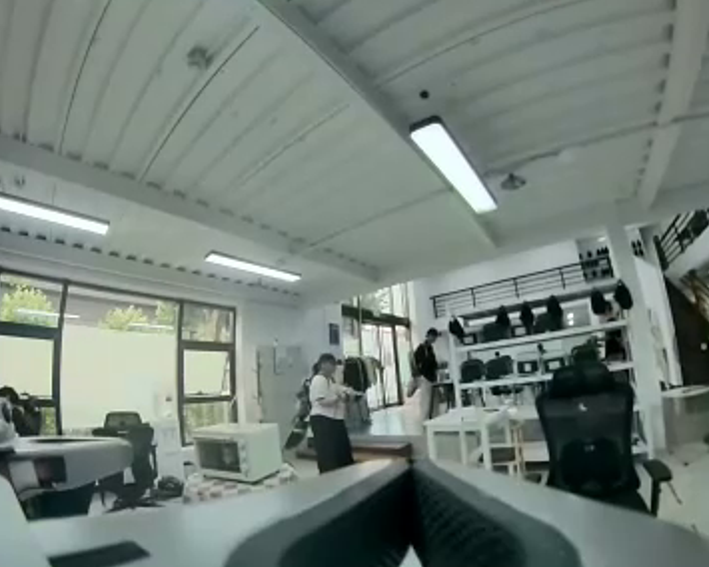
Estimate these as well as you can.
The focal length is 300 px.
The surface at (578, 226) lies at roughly 2.92 meters from the camera.
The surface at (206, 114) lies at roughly 1.84 meters from the camera.
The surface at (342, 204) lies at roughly 2.91 meters from the camera.
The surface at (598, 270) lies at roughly 5.71 meters from the camera.
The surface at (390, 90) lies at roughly 1.73 meters from the camera.
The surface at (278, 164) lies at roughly 2.35 meters from the camera.
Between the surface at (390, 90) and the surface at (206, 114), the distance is 1.19 meters.
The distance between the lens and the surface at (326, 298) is 4.99 meters.
